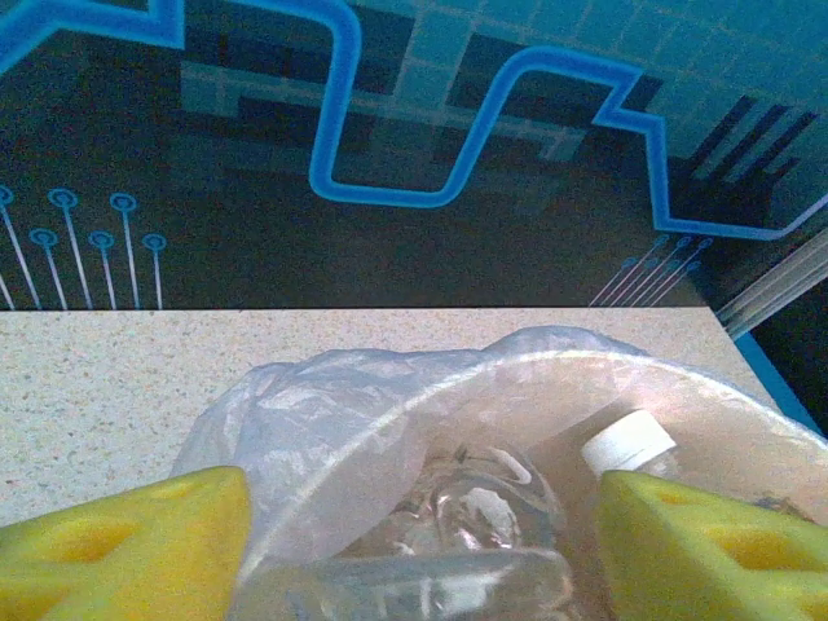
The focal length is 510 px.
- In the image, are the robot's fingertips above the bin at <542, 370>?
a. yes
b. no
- b. no
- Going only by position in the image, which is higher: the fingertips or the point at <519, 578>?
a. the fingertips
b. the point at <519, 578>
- a. the fingertips
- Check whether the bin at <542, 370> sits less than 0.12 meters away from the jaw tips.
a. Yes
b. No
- a. Yes
